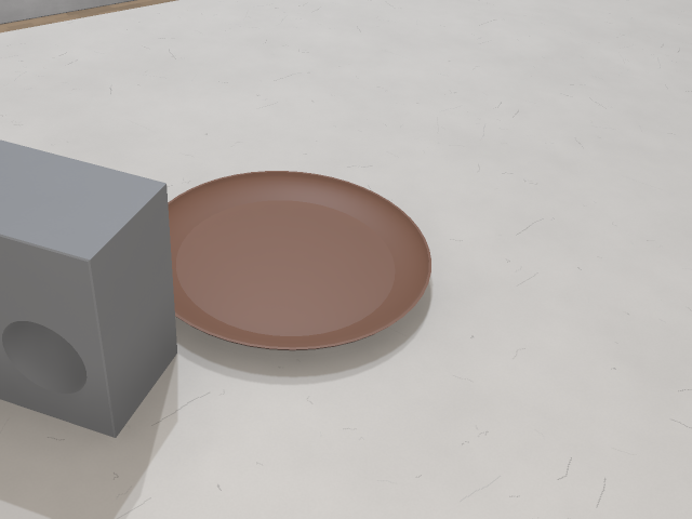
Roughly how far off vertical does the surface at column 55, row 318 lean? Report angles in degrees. 0°
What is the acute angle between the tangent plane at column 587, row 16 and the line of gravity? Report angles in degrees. 90°
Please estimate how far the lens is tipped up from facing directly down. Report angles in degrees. 52°
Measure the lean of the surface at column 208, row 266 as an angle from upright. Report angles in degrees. 90°
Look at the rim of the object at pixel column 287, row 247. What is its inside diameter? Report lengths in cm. 13 cm
